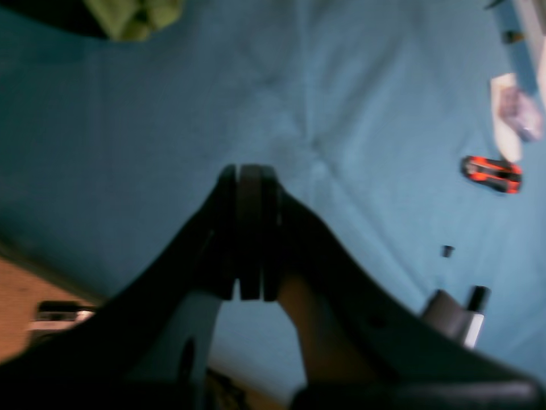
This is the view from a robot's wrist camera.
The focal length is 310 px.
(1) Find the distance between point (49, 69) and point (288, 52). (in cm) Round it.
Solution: About 16 centimetres.
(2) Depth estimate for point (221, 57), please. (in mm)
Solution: About 196 millimetres.
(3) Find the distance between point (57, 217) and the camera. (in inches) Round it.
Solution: About 6 inches.
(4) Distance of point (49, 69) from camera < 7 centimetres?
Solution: Nope.
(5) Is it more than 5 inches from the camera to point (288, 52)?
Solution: Yep.
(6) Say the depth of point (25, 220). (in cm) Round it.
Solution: About 14 centimetres.
